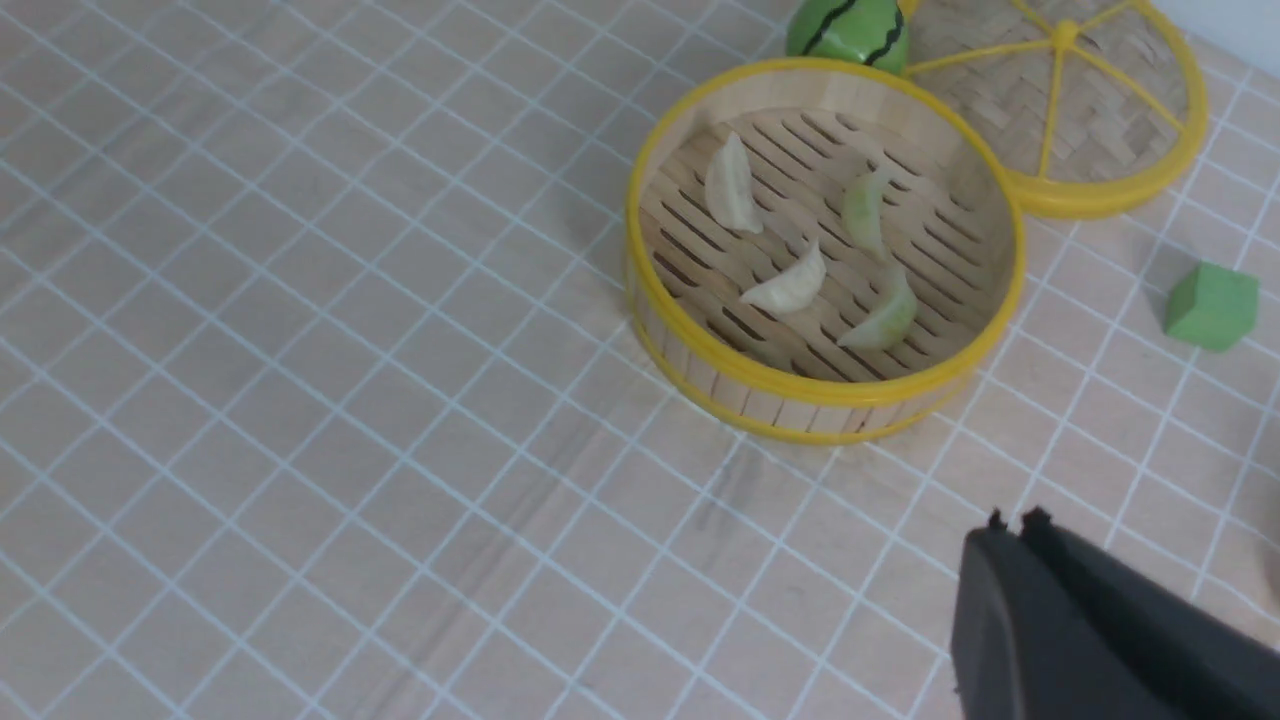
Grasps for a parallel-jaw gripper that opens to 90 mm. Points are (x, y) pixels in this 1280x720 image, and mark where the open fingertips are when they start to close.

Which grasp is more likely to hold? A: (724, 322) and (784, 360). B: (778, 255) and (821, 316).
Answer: B

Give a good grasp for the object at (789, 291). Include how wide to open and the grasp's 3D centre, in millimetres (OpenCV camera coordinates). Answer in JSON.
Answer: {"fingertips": [[772, 269], [818, 316]], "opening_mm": 39, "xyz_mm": [76, -48, 511]}

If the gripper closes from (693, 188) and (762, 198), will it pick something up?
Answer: Yes

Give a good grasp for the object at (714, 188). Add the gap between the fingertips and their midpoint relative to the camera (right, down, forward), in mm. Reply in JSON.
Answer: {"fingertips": [[688, 190], [768, 191]], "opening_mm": 47, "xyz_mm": [41, -110, 539]}

